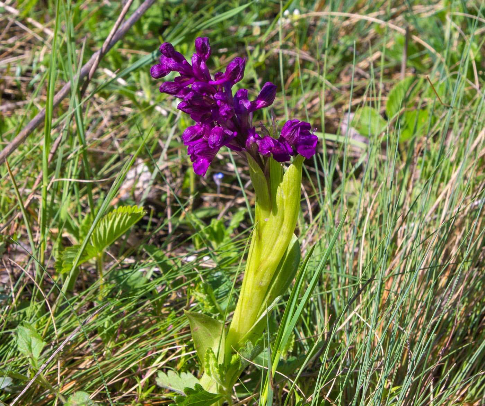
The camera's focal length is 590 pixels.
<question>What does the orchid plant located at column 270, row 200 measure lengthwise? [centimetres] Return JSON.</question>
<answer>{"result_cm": 15}</answer>
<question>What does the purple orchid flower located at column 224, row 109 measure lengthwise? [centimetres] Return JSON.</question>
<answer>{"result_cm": 7}</answer>
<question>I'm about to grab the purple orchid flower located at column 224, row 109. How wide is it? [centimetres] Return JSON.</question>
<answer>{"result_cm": 5}</answer>
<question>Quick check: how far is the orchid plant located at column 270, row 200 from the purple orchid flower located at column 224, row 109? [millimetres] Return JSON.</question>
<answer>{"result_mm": 41}</answer>
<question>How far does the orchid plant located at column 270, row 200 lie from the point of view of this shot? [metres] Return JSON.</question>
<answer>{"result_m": 0.24}</answer>
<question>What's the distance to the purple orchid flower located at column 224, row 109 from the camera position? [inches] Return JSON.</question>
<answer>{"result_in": 9}</answer>
